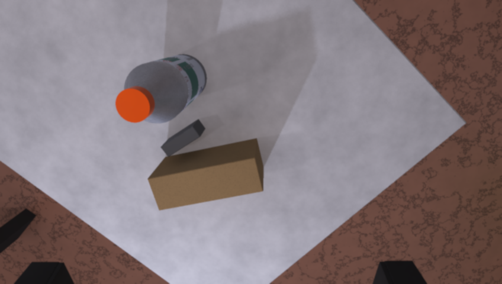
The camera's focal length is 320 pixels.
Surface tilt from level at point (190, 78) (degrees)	90
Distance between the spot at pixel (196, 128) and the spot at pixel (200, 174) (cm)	6.7
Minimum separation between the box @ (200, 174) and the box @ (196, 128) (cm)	1.1
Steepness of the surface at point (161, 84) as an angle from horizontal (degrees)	63
